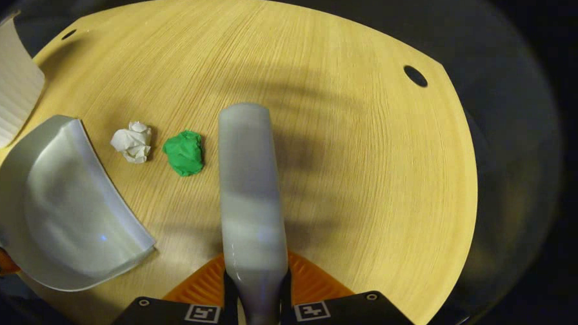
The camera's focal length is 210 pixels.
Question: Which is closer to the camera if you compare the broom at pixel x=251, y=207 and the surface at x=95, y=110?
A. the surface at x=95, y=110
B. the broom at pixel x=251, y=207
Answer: B

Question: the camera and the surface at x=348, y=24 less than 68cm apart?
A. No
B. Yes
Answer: B

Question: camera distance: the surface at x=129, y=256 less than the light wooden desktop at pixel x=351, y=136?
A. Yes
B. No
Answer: A

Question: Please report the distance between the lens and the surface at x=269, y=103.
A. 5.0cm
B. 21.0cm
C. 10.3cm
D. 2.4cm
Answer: B

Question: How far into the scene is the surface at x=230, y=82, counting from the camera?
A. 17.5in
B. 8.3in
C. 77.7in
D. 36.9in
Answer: B

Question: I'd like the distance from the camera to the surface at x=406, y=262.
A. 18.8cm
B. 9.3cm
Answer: A

